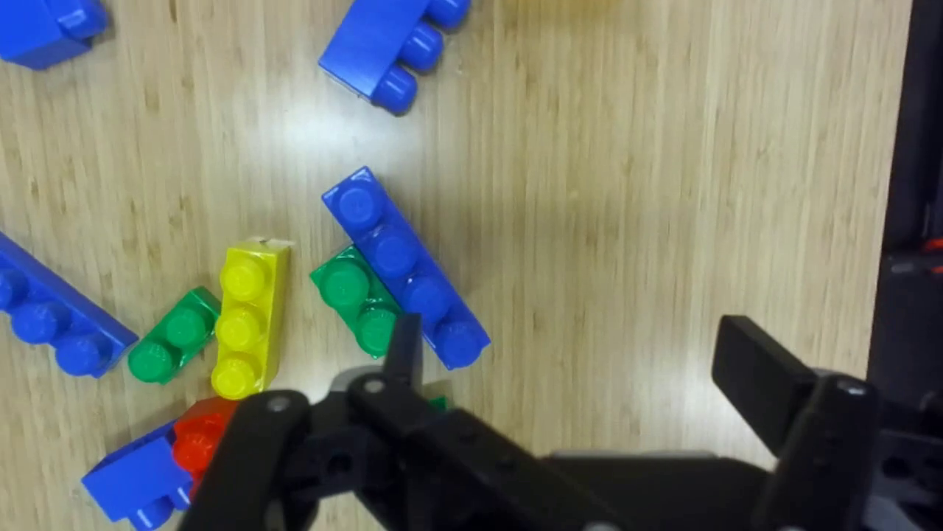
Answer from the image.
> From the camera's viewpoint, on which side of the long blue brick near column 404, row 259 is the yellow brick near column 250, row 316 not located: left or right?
Right.
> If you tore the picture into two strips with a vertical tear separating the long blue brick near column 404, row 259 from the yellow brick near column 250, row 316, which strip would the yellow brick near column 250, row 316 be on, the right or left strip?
Left.
